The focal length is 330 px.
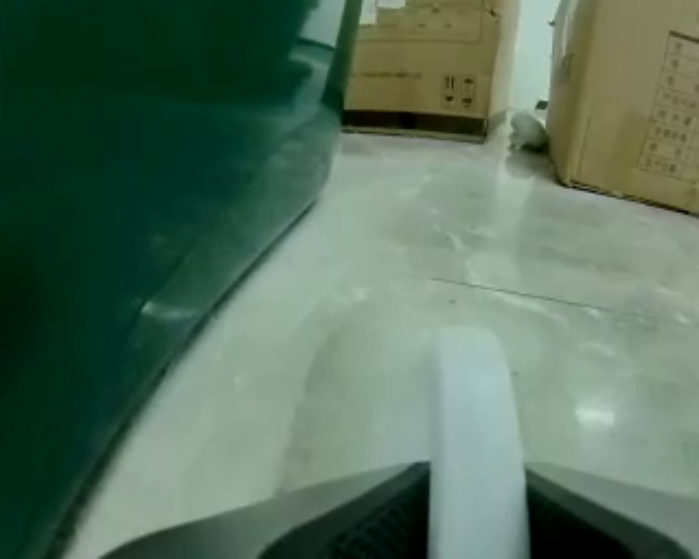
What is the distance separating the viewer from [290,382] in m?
0.21

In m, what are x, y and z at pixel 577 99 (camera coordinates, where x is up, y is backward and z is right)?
(0.311, -0.423, 0.350)

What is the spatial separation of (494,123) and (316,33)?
803 mm

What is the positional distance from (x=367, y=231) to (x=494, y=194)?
0.23m

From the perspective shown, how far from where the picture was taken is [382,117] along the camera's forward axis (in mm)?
935

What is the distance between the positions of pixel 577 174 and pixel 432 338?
0.48m

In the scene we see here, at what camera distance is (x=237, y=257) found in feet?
0.92

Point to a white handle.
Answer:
(474, 461)

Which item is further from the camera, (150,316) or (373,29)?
(373,29)

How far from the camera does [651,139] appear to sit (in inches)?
14.66

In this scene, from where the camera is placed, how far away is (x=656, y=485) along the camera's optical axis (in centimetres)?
10.2

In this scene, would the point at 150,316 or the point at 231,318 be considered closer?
the point at 150,316

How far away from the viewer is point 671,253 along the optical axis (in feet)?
0.95

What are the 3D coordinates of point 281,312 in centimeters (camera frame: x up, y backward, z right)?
(-2.5, -26.9, -5.3)

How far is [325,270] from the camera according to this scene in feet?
1.03

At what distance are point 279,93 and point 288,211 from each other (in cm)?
12.2

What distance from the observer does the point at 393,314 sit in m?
0.25

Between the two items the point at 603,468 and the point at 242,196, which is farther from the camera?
the point at 242,196
